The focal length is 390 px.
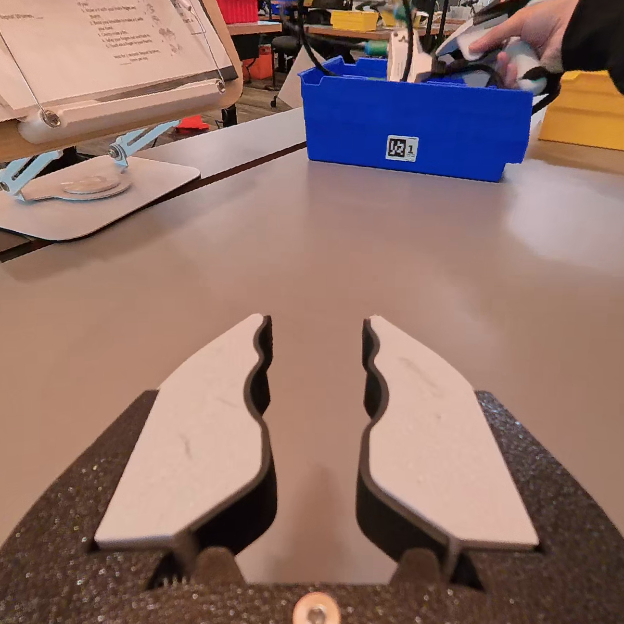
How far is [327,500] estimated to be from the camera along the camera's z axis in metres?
0.18

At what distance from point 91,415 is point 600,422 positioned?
292 millimetres

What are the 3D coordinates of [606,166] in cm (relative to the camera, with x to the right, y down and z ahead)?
(44.1, -21.2, 60.0)

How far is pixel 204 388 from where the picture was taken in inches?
3.61

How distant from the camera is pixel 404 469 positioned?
70 millimetres

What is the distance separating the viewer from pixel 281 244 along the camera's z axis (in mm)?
386

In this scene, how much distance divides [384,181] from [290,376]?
0.37 metres

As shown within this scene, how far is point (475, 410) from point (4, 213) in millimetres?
500

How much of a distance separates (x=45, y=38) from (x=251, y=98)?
4.79m

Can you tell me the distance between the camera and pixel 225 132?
2.299 ft

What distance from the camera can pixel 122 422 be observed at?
0.08 m

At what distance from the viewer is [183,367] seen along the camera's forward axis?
0.326 feet

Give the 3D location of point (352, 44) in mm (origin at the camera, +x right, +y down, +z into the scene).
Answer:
(308, -2004, 3199)

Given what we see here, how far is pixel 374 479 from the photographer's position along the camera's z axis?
2.69 inches

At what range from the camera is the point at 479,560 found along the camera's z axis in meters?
0.06

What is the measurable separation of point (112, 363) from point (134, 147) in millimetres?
369

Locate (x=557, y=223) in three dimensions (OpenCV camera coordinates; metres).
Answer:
(0.269, -0.093, 0.434)
